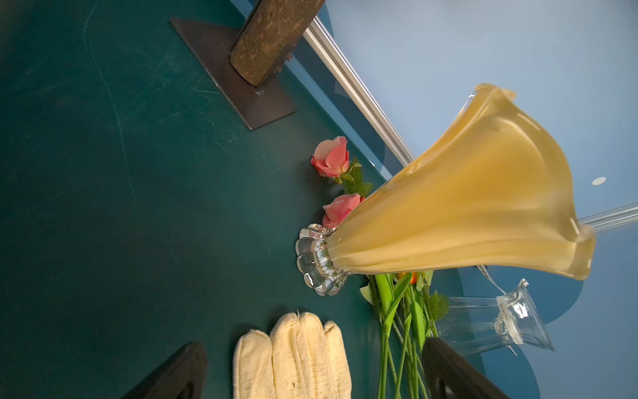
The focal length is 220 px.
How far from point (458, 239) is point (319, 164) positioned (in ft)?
0.732

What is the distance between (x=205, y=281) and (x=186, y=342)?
0.041 meters

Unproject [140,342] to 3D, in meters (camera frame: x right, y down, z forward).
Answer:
(-0.112, 0.078, 0.142)

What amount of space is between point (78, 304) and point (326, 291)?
8.27 inches

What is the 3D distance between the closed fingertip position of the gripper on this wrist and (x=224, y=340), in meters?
0.117

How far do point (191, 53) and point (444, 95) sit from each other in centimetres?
47.5

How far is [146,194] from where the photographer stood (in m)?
0.174

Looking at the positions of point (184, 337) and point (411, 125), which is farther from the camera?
point (411, 125)

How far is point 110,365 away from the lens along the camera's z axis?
0.130 m

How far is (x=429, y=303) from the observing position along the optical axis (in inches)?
14.69

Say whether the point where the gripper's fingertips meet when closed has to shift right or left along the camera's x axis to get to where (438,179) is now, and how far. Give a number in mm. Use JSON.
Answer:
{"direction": "right", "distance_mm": 89}

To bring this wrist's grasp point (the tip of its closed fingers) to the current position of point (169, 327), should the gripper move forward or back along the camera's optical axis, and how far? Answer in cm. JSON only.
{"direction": "forward", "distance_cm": 6.1}

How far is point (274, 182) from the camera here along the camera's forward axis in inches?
10.96

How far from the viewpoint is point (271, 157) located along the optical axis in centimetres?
29.3

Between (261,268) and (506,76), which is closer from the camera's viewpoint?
(261,268)

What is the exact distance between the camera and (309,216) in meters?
0.304

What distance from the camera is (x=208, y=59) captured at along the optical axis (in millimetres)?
268

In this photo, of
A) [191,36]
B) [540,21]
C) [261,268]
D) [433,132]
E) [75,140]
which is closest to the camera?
[75,140]

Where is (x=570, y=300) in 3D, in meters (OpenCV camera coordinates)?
(0.690, 0.218, 0.600)

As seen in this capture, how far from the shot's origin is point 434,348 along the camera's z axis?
0.297 ft

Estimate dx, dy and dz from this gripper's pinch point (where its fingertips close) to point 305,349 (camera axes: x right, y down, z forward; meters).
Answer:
(-0.009, 0.070, 0.115)

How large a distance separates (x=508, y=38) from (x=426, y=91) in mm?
140

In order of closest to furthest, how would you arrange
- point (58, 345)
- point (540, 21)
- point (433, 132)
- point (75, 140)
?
point (58, 345)
point (75, 140)
point (540, 21)
point (433, 132)

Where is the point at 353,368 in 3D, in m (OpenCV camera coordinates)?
(0.045, 0.173, 0.266)

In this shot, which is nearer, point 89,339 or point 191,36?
point 89,339

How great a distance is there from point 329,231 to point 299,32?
22.4cm

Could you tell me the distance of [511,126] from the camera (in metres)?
0.127
